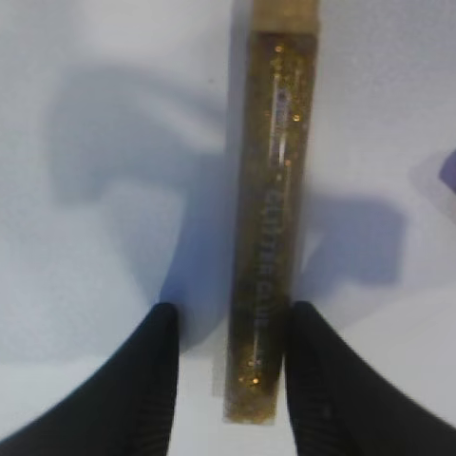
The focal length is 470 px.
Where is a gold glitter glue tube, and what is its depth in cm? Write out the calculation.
Position in the image: (271, 190)
Edges: (238, 209), (298, 213)
Apparent span = sqrt((298 - 238)^2 + (213 - 209)^2) = 60 px
True span: about 1.3 cm
Depth = focal length * true span / apparent span = 470 * 1.3 / 60 = 10.2 cm
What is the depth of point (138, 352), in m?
0.092
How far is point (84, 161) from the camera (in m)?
0.106
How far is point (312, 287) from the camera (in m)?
0.118
